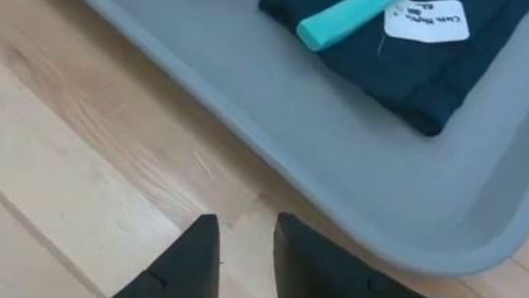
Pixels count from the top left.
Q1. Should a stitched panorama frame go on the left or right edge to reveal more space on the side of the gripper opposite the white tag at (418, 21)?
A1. left

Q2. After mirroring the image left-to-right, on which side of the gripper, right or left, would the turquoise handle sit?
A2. left

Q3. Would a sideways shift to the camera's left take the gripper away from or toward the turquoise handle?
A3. away from

